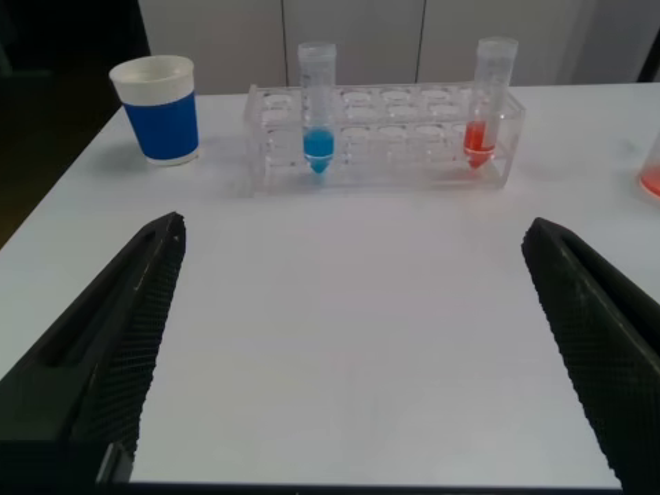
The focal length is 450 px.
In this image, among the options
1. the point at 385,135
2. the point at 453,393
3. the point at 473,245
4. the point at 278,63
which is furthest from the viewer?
the point at 278,63

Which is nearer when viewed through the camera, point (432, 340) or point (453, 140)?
point (432, 340)

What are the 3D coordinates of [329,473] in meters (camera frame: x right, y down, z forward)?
(0.000, 0.113, 0.222)

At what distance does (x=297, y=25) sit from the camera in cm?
127.6

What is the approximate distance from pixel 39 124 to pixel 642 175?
272.1cm

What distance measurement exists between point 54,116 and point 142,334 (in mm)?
2840

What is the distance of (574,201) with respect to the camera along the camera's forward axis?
1.322 ft

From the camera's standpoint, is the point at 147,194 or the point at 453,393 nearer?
the point at 453,393

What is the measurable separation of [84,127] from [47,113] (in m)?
0.342

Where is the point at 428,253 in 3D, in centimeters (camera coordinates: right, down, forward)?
(7.6, 0.5, 35.0)

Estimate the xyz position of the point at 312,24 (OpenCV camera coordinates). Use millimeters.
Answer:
(-50, -643, 1271)

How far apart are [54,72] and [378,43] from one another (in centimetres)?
261.3

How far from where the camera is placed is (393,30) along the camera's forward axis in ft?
4.193

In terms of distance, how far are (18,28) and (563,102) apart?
3616mm

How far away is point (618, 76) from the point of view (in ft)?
4.100

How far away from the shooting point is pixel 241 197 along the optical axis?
1.354 ft

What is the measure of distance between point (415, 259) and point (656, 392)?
0.274 meters

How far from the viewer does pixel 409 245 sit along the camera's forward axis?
35.8cm

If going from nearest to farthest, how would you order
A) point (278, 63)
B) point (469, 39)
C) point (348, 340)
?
point (348, 340) → point (469, 39) → point (278, 63)

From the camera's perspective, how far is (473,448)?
23.2 cm

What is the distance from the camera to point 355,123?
0.390 metres

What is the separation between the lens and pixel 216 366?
27.1cm

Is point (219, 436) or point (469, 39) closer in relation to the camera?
point (219, 436)
